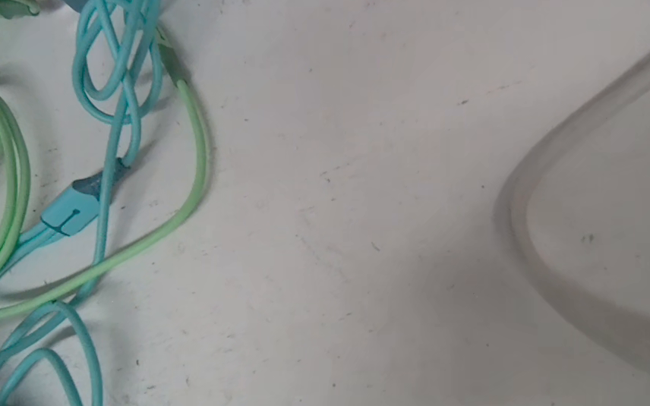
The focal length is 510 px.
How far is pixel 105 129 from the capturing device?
245 millimetres

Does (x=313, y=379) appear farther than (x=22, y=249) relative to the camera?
No

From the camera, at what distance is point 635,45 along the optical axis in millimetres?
168

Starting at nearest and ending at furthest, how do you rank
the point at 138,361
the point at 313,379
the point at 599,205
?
the point at 599,205 < the point at 313,379 < the point at 138,361

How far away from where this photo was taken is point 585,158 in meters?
0.16

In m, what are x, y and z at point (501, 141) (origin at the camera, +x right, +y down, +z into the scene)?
(0.063, -0.020, 0.176)

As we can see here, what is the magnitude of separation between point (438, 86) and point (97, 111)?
0.14 m

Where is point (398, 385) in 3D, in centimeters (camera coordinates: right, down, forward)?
(2.5, 5.8, 16.7)

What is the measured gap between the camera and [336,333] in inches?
7.08

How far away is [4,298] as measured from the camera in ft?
0.79

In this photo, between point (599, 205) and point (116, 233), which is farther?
point (116, 233)

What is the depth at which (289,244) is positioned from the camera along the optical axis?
19.6 cm

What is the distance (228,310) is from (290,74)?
91 millimetres

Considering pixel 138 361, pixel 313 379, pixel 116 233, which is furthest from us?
pixel 116 233

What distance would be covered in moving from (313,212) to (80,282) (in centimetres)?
9.6

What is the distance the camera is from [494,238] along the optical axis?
0.17 metres

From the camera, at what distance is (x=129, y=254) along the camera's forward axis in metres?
0.21

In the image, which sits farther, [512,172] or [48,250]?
[48,250]

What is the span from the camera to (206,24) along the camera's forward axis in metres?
0.24

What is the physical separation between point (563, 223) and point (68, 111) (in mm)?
220

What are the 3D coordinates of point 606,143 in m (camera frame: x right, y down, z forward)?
(0.095, -0.019, 0.163)

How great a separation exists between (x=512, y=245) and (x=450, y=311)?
0.097ft

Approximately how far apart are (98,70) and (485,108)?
0.581 feet
